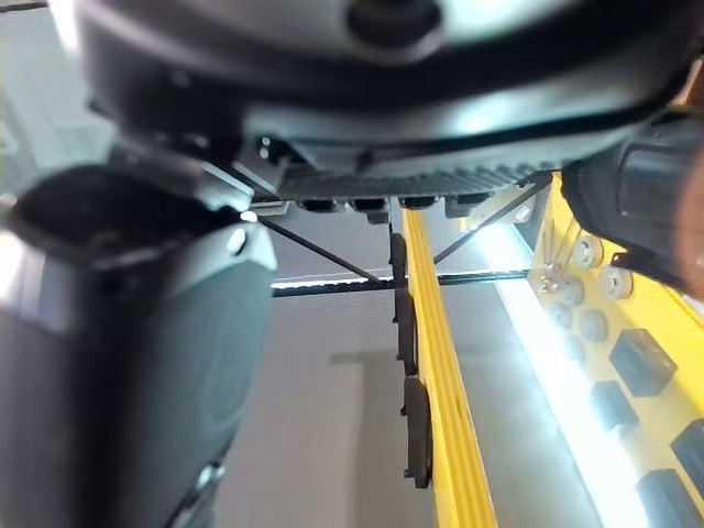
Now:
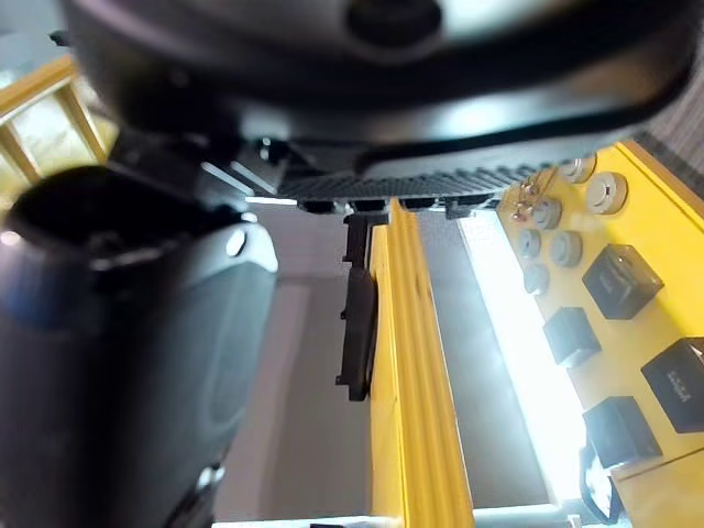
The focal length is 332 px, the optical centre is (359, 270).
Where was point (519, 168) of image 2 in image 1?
on the gripper
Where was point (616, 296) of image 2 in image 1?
[639, 375]
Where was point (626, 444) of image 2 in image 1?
[669, 516]
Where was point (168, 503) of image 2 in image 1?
on the gripper
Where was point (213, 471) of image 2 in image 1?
on the gripper
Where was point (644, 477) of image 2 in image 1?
out of view
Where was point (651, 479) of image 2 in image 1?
out of view
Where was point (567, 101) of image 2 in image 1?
on the gripper
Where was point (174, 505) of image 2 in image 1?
on the gripper
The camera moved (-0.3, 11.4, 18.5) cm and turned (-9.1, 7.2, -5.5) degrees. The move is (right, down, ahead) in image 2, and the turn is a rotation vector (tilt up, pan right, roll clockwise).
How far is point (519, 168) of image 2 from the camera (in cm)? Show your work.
Match in image 1: it moves with the camera, so can't triangulate
Depth by eye ≈ 6.4 cm
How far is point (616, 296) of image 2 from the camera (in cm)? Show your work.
Match in image 1: (639, 375)
Lens distortion: small
With the camera's turn undone = (639, 375) rotated by (9.1, -7.2, 5.5) degrees = (558, 334)
Parallax in x = 558 − 616 = -58 px
Pixels from centre = 558 − 359 = 199 px
Depth = (focal length × move right − pixels from centre × move ahead) ÷ parallax = (332 × (-0.3) − 199 × 18.5) ÷ (-58) = (-99.6 − 3681.5) ÷ (-58) = -3781.1 ÷ (-58) = 65.2 cm
